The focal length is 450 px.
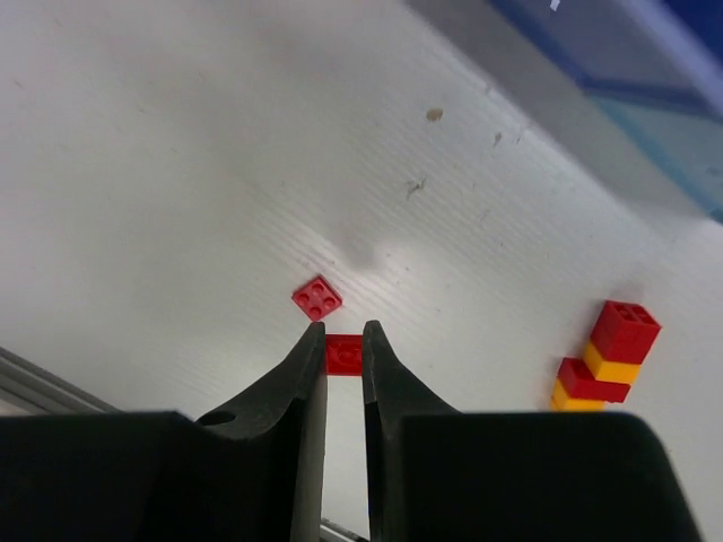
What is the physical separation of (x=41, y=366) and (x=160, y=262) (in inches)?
3.66

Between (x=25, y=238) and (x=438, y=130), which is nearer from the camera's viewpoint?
(x=438, y=130)

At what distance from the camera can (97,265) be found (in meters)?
0.19

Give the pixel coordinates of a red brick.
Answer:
[343, 352]

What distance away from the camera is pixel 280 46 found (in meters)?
0.15

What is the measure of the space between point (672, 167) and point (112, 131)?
0.677ft

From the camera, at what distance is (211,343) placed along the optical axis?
0.20m

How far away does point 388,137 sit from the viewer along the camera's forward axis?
0.16 metres

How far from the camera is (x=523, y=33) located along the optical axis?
0.475 feet

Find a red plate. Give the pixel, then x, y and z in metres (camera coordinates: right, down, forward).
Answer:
(319, 296), at (-0.019, 0.009, 0.190)

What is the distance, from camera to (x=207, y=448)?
0.139 ft

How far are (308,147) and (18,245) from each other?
0.13 meters

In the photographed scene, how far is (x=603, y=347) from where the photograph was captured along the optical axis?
0.18m

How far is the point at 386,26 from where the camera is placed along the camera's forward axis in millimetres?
146

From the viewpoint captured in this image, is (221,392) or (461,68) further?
(221,392)

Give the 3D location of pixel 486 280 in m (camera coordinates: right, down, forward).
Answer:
(0.051, 0.003, 0.185)

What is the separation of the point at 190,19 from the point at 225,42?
0.01 metres

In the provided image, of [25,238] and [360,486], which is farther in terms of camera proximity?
[360,486]

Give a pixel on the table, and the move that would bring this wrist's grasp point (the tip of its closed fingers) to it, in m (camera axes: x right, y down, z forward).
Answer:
[170,169], offset (-0.069, -0.059, 0.022)

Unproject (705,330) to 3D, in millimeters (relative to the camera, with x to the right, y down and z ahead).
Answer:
(147, 24, 190)
